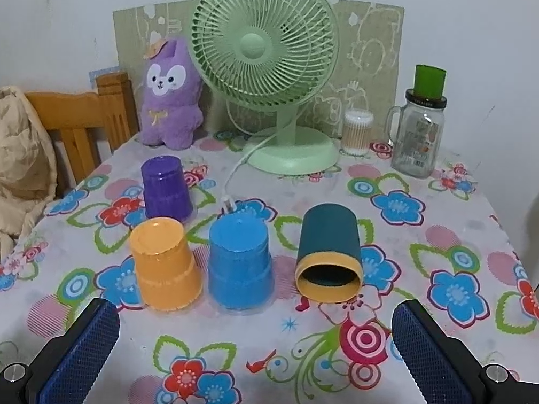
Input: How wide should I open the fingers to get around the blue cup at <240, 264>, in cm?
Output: 5.7 centimetres
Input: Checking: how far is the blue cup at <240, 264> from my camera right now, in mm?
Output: 281 millimetres
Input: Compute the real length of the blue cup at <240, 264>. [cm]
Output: 9.7 centimetres
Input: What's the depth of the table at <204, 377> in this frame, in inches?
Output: 10.1 inches
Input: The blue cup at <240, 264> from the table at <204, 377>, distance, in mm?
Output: 105 millimetres
